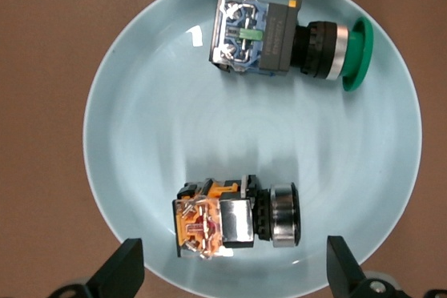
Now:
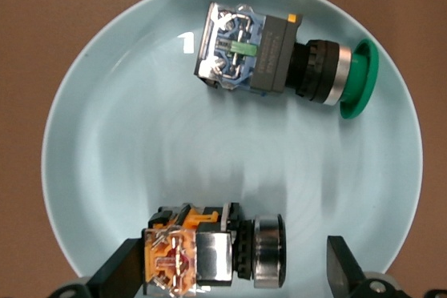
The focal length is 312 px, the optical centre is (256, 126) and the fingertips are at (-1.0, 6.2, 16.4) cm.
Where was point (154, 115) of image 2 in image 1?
[175, 101]
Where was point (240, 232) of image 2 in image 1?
[258, 199]
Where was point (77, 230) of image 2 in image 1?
[117, 206]
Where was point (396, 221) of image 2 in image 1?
[400, 184]
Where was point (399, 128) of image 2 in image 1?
[398, 98]
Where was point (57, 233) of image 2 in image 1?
[102, 211]
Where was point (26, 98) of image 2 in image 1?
[63, 94]
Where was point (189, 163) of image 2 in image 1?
[209, 142]
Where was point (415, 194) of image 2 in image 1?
[415, 157]
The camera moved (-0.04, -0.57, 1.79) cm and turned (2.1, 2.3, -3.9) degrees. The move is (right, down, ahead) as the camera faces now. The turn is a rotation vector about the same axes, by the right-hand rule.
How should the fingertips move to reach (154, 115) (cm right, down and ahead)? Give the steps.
Match in image 1: (175, 101)
Lens distortion: small
Corrected for the turn = (175, 101) rotated by (-2.1, -2.3, 3.9) degrees = (163, 106)
Shift in x = 163 - 154 = 9 px, too small to triangulate
Depth by eye ≈ 16.2 cm
Right of the camera = (x - centre x) × depth / focal length = (154 - 256) × 16.2 / 312 = -5.3 cm
Down from the camera = (y - centre y) × depth / focal length = (115 - 126) × 16.2 / 312 = -0.6 cm
From the fingertips = (right, down, depth) - fingertips = (-5.3, -0.6, 16.2) - (-1.0, 6.2, 16.4) = (-4.3, -6.8, -0.2) cm
Between the fingers? no
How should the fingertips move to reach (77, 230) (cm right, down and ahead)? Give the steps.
Match in image 1: (117, 206)
Lens distortion: small
Corrected for the turn = (117, 206) rotated by (-2.1, -2.3, 3.9) degrees = (95, 210)
Shift in y = 210 - 230 = -20 px
Pixels from centre = 210 - 126 = 84 px
Depth = (focal length × move down - pixels from centre × move ahead) / shift = (312 × (-0.57) - 84 × 1.79) / (-20) = (-177.84 - 150.36) / (-20) = -328.2 / (-20) = 16.4 cm
Right of the camera ≈ -9.6 cm
Down from the camera ≈ 5.6 cm
From the fingertips = (right, down, depth) - fingertips = (-9.6, 5.6, 16.4) - (-1.0, 6.2, 16.4) = (-8.6, -0.6, 0.0) cm
Between the fingers? no
